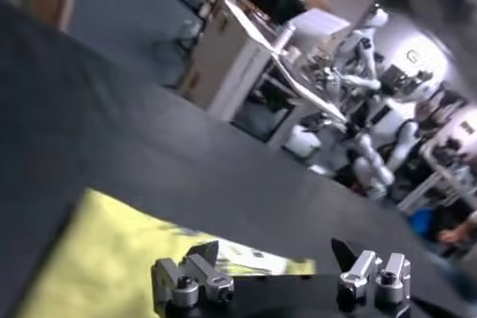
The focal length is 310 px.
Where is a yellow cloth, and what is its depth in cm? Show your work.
Position in the image: (88, 301)
Endpoints: (49, 260), (153, 312)
Apparent size = sqrt((153 - 49)**2 + (312 - 260)**2) = 116 px
Actual size ~ 9.0 cm
Depth = focal length * actual size / apparent size = 310 * 9.0 / 116 = 24.1 cm
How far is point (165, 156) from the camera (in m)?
0.430
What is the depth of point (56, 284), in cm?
22.1
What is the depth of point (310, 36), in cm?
245.7
